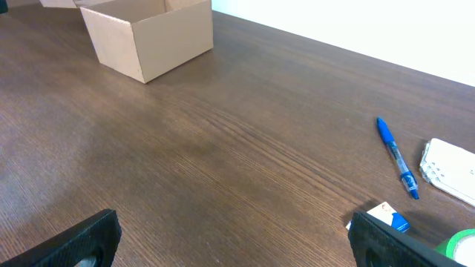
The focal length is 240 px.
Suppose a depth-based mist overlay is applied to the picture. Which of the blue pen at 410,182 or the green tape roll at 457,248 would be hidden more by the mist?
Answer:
the blue pen
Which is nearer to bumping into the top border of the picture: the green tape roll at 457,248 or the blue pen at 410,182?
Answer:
the blue pen
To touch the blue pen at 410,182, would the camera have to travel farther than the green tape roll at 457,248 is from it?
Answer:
yes
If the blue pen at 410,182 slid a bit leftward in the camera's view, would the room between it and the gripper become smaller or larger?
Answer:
smaller
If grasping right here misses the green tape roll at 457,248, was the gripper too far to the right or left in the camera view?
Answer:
left
